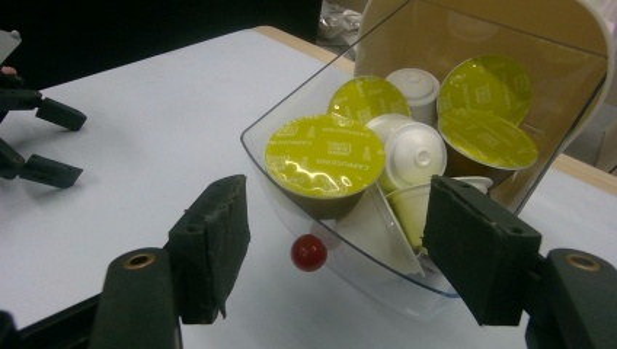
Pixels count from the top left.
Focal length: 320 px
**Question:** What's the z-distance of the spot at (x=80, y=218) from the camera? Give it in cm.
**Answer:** 27.6

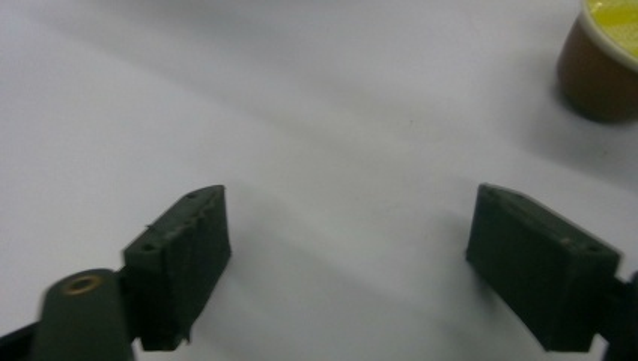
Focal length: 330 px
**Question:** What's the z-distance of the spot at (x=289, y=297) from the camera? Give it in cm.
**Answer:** 10.5

